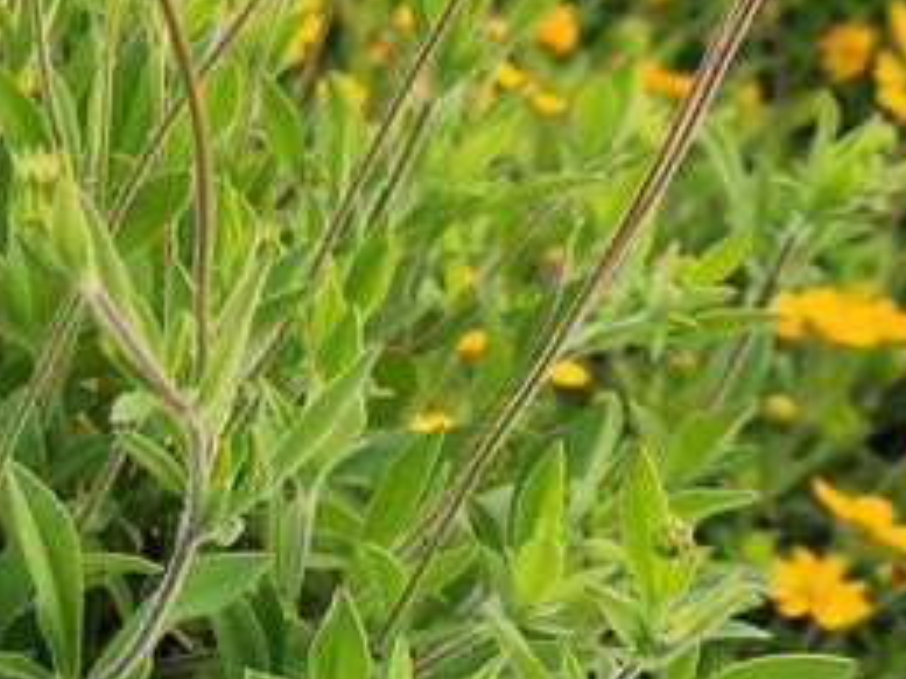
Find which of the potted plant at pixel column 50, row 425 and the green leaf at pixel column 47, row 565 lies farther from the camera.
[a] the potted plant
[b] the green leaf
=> a
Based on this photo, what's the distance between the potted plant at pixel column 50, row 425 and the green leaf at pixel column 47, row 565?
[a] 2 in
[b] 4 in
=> b
